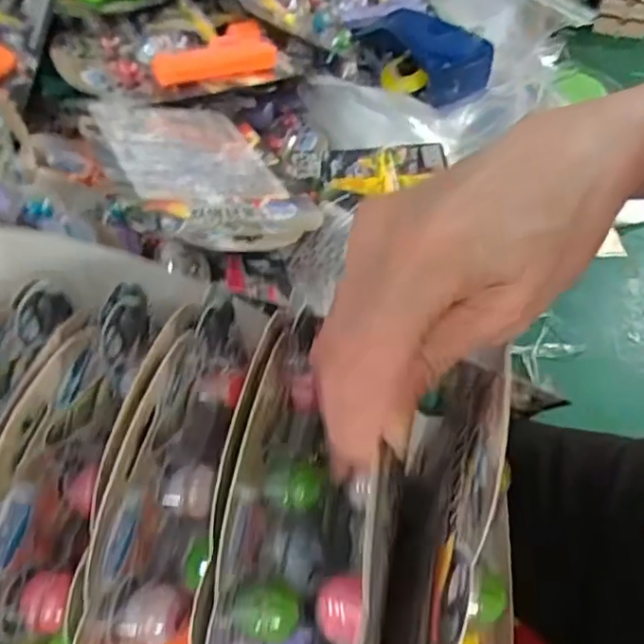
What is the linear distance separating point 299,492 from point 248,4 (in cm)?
50.6

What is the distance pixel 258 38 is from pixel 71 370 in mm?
431

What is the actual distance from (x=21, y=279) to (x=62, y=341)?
0.076 meters

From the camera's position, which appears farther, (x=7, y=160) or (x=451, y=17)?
(x=451, y=17)

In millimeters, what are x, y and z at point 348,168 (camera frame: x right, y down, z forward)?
(23, -136, 533)

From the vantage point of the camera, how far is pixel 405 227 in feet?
0.538

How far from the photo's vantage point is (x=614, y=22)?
203.2 centimetres

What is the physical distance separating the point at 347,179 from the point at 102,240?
220 mm

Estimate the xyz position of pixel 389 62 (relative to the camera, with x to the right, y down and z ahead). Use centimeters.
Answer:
(7.6, -29.2, 68.0)

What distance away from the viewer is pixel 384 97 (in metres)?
0.568

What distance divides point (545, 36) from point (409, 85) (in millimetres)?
178

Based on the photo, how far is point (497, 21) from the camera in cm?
70.8

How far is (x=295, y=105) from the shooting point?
23.52 inches

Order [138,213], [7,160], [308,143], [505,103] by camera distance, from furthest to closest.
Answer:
1. [505,103]
2. [308,143]
3. [7,160]
4. [138,213]

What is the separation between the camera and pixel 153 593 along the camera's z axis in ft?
0.605

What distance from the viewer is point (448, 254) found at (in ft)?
0.519

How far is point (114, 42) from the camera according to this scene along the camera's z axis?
19.72 inches

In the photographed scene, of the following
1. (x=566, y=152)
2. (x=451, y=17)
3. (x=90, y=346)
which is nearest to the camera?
(x=566, y=152)

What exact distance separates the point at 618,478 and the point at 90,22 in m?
0.582

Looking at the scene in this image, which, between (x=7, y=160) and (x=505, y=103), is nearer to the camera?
(x=7, y=160)

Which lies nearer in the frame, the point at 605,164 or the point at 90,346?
the point at 605,164

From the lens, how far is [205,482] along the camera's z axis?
0.681ft

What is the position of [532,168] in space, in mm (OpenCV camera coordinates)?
(64, -47, 183)
